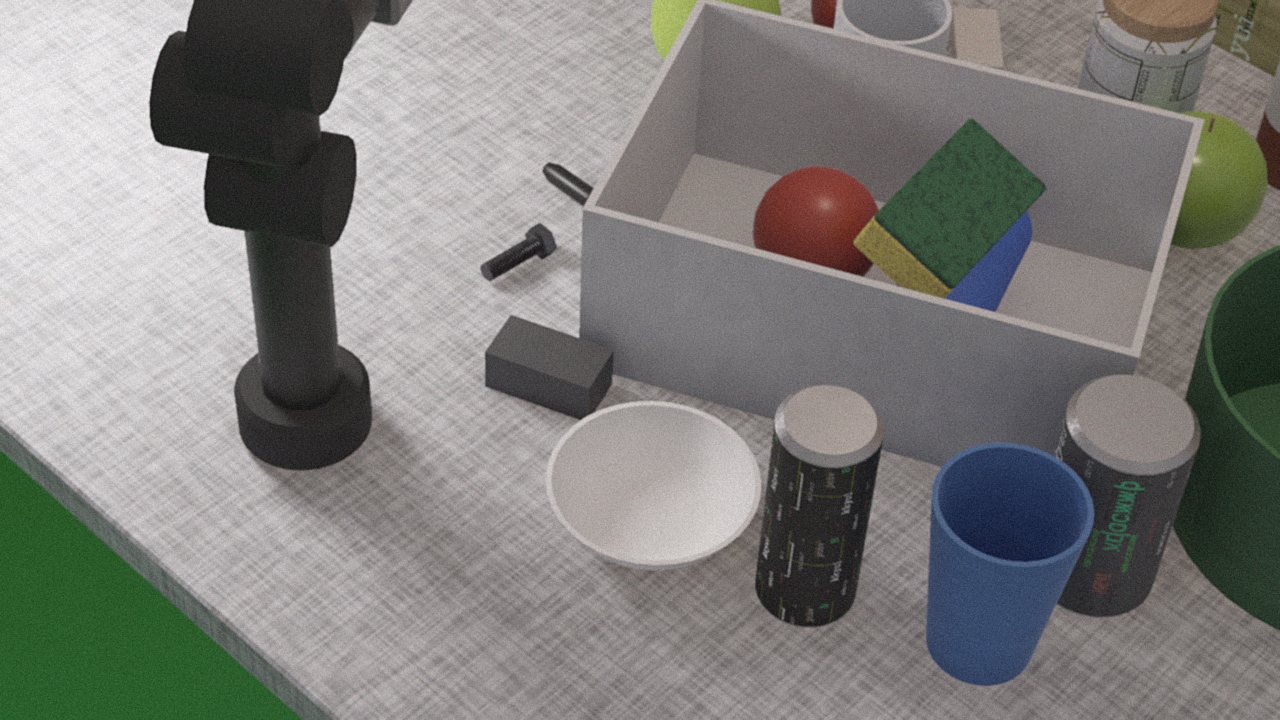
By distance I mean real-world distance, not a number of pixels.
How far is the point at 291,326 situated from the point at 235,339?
13.9cm

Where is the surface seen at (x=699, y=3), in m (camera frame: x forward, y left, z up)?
(1.337, -0.035, 0.210)

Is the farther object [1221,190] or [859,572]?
[1221,190]

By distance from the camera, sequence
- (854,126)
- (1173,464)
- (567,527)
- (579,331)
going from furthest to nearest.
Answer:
(854,126) > (579,331) > (567,527) > (1173,464)

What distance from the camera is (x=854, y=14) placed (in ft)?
4.648

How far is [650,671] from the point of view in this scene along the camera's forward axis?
1149mm

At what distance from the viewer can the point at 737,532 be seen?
1175 mm

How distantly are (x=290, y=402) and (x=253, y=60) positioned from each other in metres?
0.236

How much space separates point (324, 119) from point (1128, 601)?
0.591 metres

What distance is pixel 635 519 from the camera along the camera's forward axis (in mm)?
1213

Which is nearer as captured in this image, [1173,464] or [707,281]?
[1173,464]

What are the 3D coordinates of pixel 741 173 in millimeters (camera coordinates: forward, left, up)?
(1411, -63, 116)

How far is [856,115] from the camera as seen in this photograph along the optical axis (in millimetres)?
1357

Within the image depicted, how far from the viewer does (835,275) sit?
1182 mm

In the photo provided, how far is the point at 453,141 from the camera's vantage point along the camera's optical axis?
1.426 meters

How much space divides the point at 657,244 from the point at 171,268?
31.3cm

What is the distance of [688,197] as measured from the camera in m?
1.394
